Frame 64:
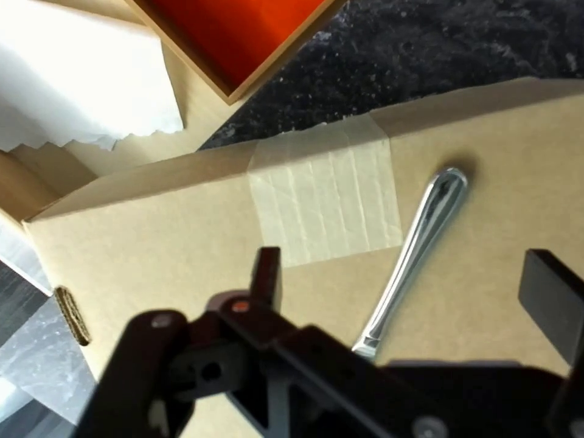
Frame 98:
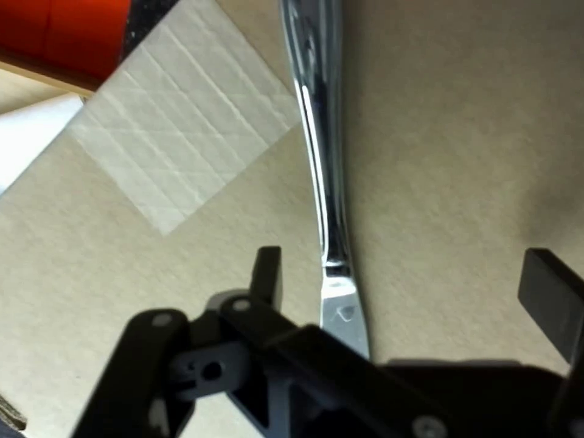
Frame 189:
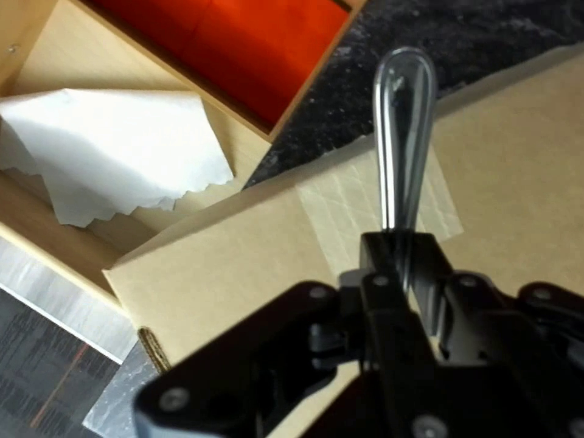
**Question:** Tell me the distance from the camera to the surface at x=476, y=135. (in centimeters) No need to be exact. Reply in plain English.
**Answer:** The scene depth at the surface at x=476, y=135 is 22 centimetres.

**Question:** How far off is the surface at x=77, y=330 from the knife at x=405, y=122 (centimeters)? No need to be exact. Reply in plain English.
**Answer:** The distance separating the knife at x=405, y=122 and the surface at x=77, y=330 is roughly 143 centimetres.

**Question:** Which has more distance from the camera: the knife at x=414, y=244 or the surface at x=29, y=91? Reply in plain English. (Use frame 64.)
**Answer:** Measured from the camera, the farther of the surface at x=29, y=91 and the knife at x=414, y=244 is the surface at x=29, y=91.

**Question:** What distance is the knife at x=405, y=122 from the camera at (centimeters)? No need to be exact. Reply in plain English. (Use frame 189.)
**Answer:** The scene depth at the knife at x=405, y=122 is 15 centimetres.

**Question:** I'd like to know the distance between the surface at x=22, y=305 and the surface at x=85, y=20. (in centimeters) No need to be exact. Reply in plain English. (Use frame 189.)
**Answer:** The actual distance between the surface at x=22, y=305 and the surface at x=85, y=20 is close to 117 centimetres.

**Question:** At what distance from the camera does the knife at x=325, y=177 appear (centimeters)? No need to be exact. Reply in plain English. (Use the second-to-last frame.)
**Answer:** In camera coordinates, the knife at x=325, y=177 has a depth of 16 centimetres.

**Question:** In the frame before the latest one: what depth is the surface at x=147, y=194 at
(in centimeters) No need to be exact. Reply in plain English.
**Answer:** From the lens, the surface at x=147, y=194 is about 18 centimetres away.

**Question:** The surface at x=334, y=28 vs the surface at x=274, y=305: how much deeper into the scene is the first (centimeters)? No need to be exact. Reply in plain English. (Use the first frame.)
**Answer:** The camera's distance to the surface at x=334, y=28 is greater than its distance to the surface at x=274, y=305 by 16 centimetres.

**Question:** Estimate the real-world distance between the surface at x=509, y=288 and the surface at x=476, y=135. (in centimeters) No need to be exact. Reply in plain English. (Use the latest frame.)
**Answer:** As the crow flies, the surface at x=509, y=288 to the surface at x=476, y=135 is 9 centimetres.

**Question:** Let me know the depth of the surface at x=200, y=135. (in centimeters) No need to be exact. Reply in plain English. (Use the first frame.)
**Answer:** The picture puts the surface at x=200, y=135 at a depth of 46 centimetres.

